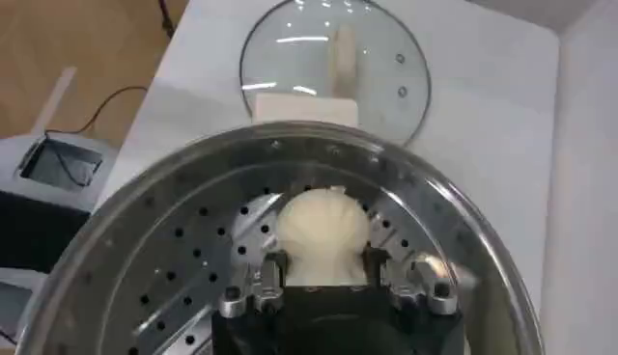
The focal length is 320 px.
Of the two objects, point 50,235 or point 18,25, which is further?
point 18,25

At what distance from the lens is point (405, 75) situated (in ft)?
1.575

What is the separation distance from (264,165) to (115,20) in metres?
1.407

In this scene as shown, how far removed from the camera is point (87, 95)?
1.169 meters

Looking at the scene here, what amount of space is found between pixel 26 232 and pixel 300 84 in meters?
0.733

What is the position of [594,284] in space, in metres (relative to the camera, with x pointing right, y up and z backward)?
(0.334, -0.120, -0.367)

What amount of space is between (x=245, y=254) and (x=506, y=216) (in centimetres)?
38.2

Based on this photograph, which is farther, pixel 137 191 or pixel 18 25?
pixel 18 25

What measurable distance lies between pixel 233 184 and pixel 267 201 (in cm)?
3.2

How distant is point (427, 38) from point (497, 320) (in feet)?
1.476

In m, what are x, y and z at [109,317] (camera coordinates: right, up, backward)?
(-0.147, -0.099, -0.227)

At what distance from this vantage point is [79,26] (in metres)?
1.236

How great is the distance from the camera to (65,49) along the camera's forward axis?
1.204m

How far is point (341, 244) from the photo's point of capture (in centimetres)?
19.1

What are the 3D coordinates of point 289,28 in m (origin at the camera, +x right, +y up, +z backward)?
(-0.035, 0.241, -0.493)

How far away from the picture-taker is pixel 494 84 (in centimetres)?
49.7

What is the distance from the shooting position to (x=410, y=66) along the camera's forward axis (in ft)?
1.591

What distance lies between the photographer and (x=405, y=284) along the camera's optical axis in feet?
0.450

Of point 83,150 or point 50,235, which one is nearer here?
point 50,235

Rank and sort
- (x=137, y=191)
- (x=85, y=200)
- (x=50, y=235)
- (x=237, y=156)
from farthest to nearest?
(x=85, y=200) > (x=50, y=235) > (x=237, y=156) > (x=137, y=191)

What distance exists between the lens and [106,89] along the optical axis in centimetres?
118.4

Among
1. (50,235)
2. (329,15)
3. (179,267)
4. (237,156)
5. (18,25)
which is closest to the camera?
(237,156)
